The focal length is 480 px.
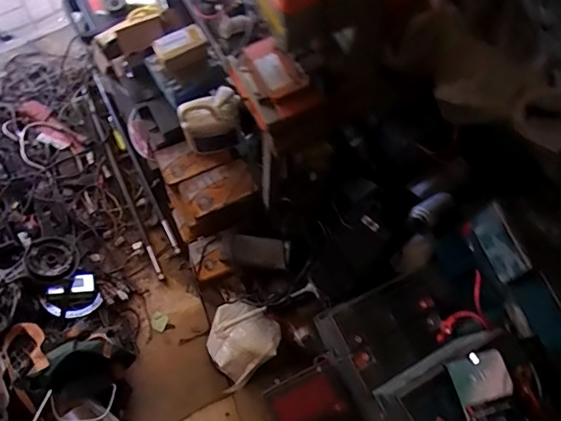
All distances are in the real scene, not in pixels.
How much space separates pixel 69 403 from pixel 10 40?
1.12 meters

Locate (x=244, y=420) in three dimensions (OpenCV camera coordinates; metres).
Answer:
(-0.088, 0.511, 1.175)

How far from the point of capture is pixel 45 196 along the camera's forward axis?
126.4cm

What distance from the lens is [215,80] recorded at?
1.10m

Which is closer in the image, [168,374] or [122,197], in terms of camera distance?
[168,374]

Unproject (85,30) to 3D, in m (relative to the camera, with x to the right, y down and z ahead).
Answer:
(-0.520, -0.480, 1.288)

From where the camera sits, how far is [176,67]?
3.563 ft

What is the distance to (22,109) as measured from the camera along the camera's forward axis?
132.8 centimetres

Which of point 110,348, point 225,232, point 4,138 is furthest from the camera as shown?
point 4,138

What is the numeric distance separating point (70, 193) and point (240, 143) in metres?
0.50

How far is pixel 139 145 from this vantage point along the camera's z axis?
126.9cm

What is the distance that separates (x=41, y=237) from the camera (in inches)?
47.64

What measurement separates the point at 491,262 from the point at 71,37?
1.27 m

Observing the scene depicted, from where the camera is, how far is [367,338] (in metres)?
0.82

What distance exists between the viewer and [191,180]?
114.5 cm

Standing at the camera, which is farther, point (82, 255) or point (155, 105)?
point (82, 255)

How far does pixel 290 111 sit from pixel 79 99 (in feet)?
2.70

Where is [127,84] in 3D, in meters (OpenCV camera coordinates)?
(-0.380, -0.314, 1.194)

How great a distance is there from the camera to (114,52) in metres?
1.16

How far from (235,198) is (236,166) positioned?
0.08 metres

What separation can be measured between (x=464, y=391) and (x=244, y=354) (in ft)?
1.95

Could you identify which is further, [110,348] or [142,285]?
[142,285]

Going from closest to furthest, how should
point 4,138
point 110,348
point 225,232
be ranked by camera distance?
point 110,348
point 225,232
point 4,138
